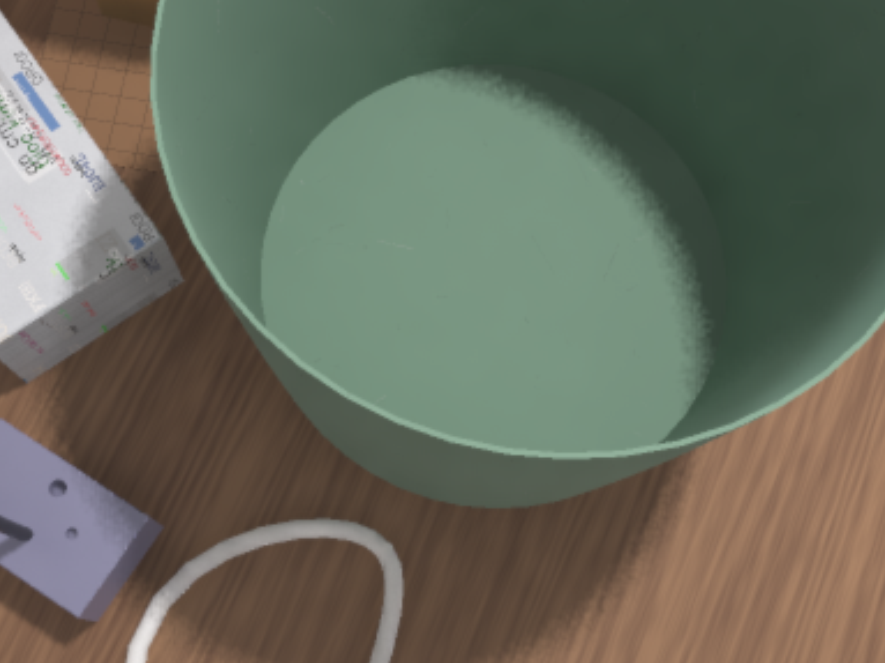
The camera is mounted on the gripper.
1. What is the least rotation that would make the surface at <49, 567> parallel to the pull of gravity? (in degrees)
Around 90 deg.
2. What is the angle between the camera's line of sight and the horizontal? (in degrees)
Around 71 deg.
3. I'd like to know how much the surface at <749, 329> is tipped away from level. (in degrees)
Around 85 deg.
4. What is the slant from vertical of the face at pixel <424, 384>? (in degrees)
Around 90 deg.
